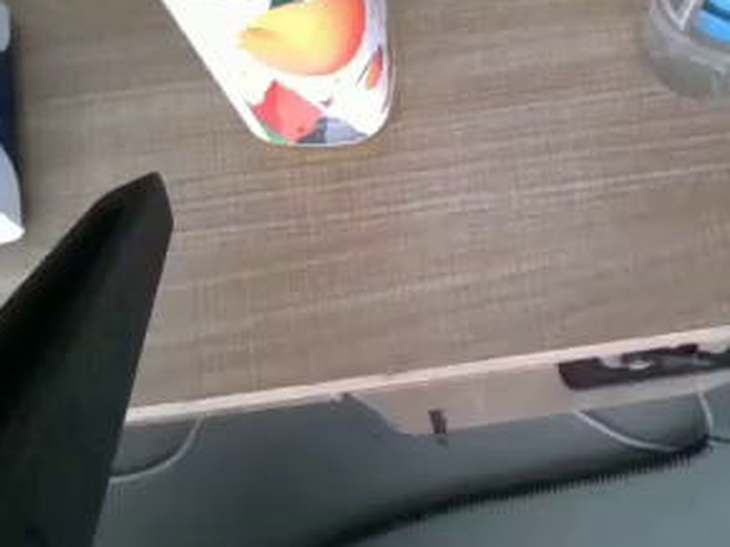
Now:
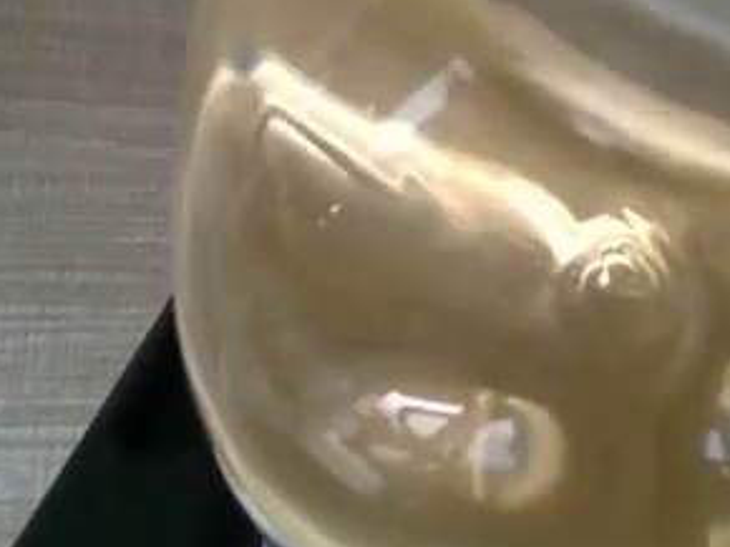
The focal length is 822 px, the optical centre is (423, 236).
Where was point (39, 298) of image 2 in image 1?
[167, 32]
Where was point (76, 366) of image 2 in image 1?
[190, 61]
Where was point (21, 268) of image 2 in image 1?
[156, 18]
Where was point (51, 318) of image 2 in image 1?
[174, 40]
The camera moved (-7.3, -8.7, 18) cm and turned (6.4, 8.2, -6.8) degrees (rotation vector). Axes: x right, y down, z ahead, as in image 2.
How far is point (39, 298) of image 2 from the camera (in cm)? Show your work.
In image 1: (167, 32)
Lens distortion: small
With the camera's turn undone = (167, 32) rotated by (-6.4, -8.2, 6.8) degrees = (61, 82)
Parallax in y = 82 − 298 = -216 px
Pixels from centre = 82 − 236 = -154 px
Depth = (focal length × move down − pixels from centre × move ahead) ÷ parallax = (822 × (-8.7) − (-154) × 18) ÷ (-216) = (-7151.4 − (-2772)) ÷ (-216) = -4379.4 ÷ (-216) = 20.3 cm
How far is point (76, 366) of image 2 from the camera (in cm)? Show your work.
In image 1: (190, 61)
Lens distortion: small
With the camera's turn undone = (190, 61) rotated by (-6.4, -8.2, 6.8) degrees = (81, 115)
Parallax in y = 115 − 366 = -251 px
Pixels from centre = 115 − 236 = -121 px
Depth = (focal length × move down − pixels from centre × move ahead) ÷ parallax = (822 × (-8.7) − (-121) × 18) ÷ (-251) = (-7151.4 − (-2178)) ÷ (-251) = -4973.4 ÷ (-251) = 19.8 cm
